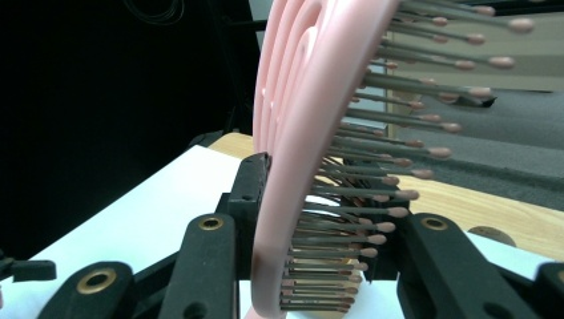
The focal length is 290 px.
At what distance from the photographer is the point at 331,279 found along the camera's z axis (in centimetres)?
8.3

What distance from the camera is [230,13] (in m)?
1.345

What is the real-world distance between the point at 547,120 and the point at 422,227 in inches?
74.66

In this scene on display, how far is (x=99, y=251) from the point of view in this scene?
43.3cm

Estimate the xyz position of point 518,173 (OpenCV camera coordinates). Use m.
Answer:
(0.999, 0.061, 1.211)

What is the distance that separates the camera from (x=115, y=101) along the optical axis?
1148 millimetres

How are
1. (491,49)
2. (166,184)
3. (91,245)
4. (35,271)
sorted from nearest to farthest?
(35,271), (91,245), (166,184), (491,49)

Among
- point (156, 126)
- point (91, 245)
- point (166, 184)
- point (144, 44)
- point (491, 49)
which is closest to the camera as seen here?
point (91, 245)

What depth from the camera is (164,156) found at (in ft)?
4.765

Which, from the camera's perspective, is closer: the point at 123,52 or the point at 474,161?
the point at 123,52

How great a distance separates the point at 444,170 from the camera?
131.9cm

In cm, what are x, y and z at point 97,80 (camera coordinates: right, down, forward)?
(-68.9, -29.6, 107.7)

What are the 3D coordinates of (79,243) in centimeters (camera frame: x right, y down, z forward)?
(-32.2, 13.5, 45.6)

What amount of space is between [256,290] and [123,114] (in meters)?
1.309

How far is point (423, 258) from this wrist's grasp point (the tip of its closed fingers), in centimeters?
5.6

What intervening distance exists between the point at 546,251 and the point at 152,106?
136.6 centimetres

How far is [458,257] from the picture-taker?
2.37 inches

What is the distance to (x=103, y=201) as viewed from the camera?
3.983ft

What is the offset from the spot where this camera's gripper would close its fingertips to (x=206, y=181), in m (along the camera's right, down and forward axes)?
(-0.144, 0.034, 0.413)

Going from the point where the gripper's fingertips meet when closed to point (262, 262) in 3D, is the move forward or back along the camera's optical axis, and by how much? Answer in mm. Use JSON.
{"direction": "back", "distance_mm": 45}

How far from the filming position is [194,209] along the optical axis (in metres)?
0.470

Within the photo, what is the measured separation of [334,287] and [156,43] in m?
1.410

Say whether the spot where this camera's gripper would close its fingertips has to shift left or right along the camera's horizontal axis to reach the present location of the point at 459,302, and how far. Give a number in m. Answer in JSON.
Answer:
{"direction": "right", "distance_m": 0.022}

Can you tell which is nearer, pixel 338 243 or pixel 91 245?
pixel 338 243

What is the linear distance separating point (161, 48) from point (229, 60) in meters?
0.320

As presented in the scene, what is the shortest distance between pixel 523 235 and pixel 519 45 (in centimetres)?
105.0
